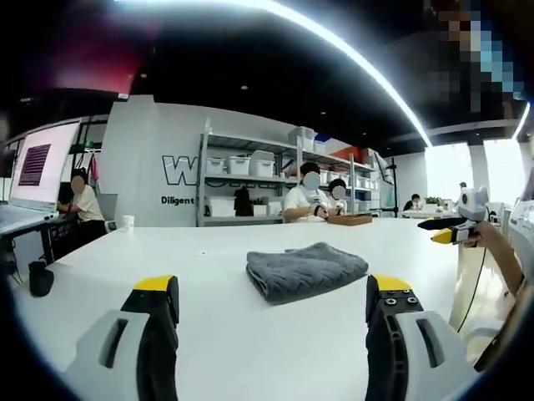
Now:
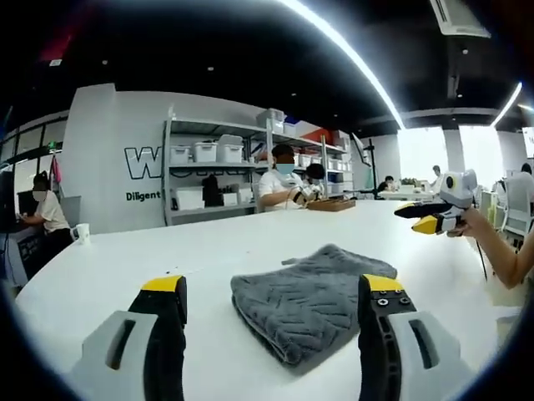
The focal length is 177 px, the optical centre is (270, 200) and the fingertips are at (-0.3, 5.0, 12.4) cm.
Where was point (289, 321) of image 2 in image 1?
[277, 274]
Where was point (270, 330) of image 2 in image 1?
[265, 278]
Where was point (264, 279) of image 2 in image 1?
[269, 256]
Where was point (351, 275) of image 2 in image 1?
[330, 261]
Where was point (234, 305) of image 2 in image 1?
[246, 269]
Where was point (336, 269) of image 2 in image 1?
[320, 257]
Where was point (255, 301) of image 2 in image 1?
[259, 264]
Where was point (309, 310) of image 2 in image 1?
[290, 271]
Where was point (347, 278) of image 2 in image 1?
[326, 262]
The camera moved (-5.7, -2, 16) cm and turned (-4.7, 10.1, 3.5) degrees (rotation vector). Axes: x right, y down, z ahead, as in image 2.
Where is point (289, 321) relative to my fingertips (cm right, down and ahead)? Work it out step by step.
In image 1: (277, 274)
Lens distortion: too large to triangulate
Depth by eye ≈ 15.6 cm
Right of the camera ≈ 2.1 cm
Down from the camera ≈ 12.9 cm
From the fingertips = (right, down, depth) - fingertips = (2.1, 12.9, 15.6) - (-0.3, 5.0, 12.4) = (2.4, 7.9, 3.2) cm
Would closing now pinch that exact spot? no
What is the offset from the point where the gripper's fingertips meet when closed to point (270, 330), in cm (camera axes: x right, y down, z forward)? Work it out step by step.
In image 1: (265, 278)
Lens distortion: too large to triangulate
Depth by eye ≈ 14.5 cm
Right of the camera ≈ 0.1 cm
Down from the camera ≈ 13.2 cm
From the fingertips = (right, down, depth) - fingertips = (0.1, 13.2, 14.5) - (-0.3, 5.0, 12.4) = (0.4, 8.2, 2.1) cm
Would closing now pinch that exact spot? no
